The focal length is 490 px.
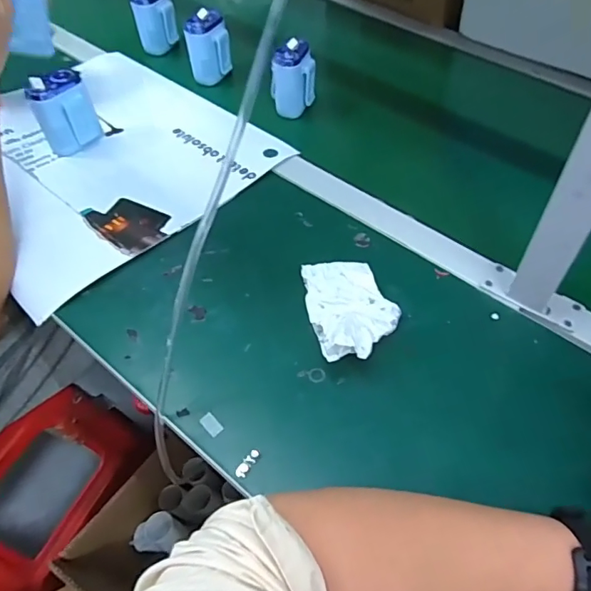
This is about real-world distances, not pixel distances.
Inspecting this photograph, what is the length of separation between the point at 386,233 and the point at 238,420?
0.26 m

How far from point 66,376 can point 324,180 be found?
1.632 ft

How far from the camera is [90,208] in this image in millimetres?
584

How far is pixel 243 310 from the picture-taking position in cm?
48.7

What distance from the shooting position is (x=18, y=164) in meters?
0.64

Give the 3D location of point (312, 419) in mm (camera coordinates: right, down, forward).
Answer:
(16, 109, 422)

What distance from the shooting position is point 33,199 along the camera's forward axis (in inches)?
23.45

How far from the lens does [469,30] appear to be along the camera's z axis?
2.660ft

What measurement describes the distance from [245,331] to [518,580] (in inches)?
11.81

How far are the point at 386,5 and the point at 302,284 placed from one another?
686 millimetres

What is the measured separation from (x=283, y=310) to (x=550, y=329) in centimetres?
26.1

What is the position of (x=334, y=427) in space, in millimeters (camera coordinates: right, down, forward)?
(36, 117, 425)

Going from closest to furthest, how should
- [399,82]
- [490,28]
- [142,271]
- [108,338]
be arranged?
[108,338] → [142,271] → [490,28] → [399,82]

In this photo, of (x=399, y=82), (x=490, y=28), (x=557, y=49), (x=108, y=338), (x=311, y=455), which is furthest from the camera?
(x=399, y=82)

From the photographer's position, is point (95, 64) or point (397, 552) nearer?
point (397, 552)

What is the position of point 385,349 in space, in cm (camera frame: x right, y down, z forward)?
(8.5, 5.1, 45.0)

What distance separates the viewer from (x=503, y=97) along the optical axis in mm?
799

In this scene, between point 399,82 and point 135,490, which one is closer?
point 135,490

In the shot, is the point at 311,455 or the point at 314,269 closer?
the point at 311,455

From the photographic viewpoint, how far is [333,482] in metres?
0.41

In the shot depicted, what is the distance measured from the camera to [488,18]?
77.0 cm

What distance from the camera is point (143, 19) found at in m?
0.78

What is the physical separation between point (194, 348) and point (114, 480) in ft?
2.03
